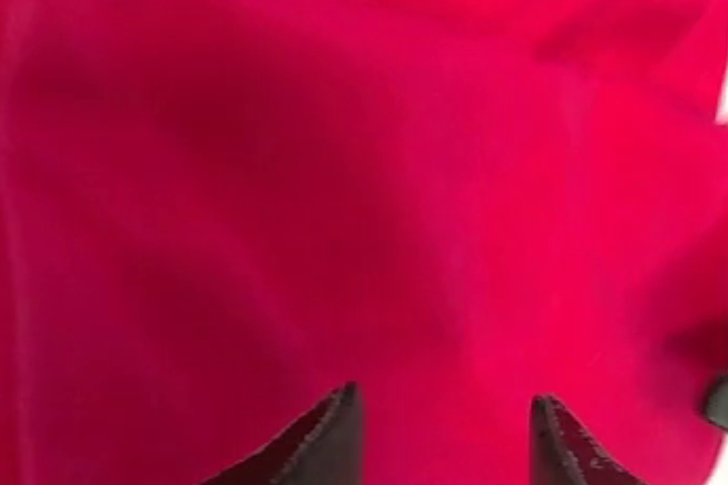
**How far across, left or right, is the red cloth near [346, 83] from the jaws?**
Should be 3 cm left.

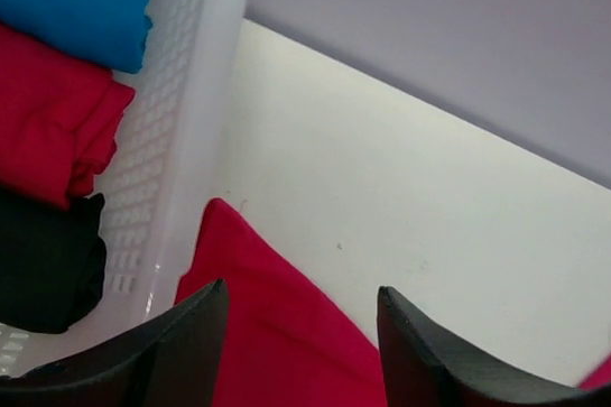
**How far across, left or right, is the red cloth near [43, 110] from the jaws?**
Should be 12 cm left.

